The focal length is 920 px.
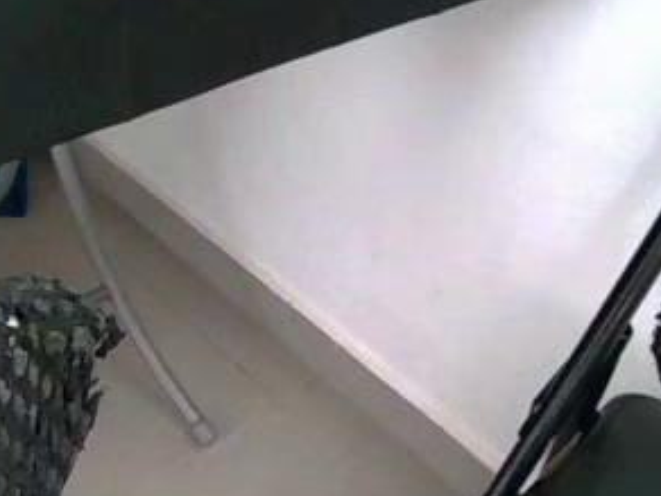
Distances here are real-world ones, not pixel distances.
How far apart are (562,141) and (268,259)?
1.454ft

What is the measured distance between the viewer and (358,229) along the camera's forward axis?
3.160 feet

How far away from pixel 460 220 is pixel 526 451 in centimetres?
30.6

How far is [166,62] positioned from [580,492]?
37.3 cm

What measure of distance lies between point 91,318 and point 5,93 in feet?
1.047

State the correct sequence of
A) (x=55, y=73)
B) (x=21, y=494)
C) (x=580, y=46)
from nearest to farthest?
(x=21, y=494)
(x=55, y=73)
(x=580, y=46)

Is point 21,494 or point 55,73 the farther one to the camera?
point 55,73

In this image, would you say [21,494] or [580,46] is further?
[580,46]

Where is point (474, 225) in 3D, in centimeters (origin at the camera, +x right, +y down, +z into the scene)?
(13.1, -2.0, 85.4)

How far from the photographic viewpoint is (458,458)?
99.8cm

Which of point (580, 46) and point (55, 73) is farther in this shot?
point (580, 46)

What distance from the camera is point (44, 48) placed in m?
0.386

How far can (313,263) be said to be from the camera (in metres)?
1.040

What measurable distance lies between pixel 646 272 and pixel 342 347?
53.7 centimetres

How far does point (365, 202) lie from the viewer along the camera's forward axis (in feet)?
3.083

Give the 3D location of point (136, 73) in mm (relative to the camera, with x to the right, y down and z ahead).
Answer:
(-89, -79, 424)

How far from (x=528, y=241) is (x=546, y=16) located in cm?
19.6

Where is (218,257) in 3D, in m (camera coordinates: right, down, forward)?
(-0.145, 0.013, 1.186)

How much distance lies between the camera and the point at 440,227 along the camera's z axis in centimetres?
88.2

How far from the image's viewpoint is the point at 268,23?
466mm

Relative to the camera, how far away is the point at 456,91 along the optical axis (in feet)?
2.664

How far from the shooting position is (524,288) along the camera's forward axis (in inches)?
33.02

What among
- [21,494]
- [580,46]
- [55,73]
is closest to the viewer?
[21,494]
